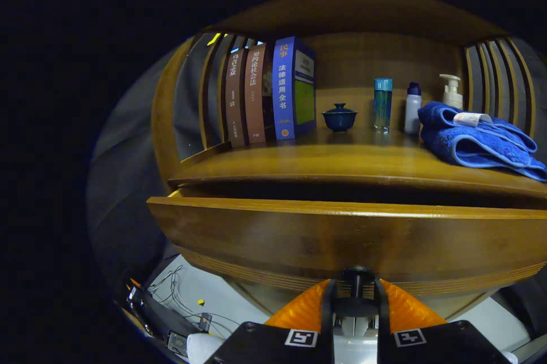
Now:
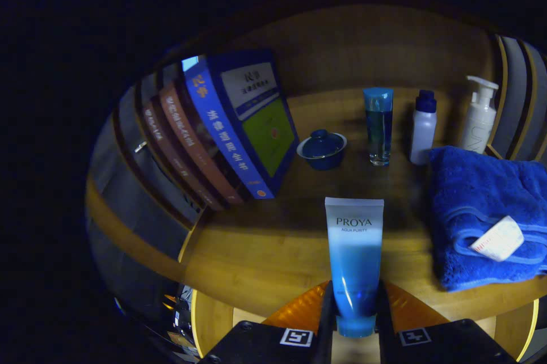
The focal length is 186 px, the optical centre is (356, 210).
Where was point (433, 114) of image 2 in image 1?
[419, 97]
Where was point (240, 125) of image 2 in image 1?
[294, 80]
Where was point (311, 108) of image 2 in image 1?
[332, 98]
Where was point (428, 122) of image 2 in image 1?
[415, 100]
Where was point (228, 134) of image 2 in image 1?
[286, 80]
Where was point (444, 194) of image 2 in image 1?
[427, 108]
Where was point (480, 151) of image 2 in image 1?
hidden
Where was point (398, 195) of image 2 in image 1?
[397, 138]
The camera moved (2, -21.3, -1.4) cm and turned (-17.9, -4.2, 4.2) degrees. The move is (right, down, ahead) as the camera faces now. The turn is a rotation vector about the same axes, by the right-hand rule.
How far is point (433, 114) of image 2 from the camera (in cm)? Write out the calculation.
Same point in image 1: (419, 97)
Lens distortion: too large to triangulate
Estimated depth ≈ 20.5 cm
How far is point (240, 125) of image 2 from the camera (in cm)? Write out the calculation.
Same point in image 1: (294, 80)
Lens distortion: too large to triangulate
Estimated depth ≈ 17.4 cm
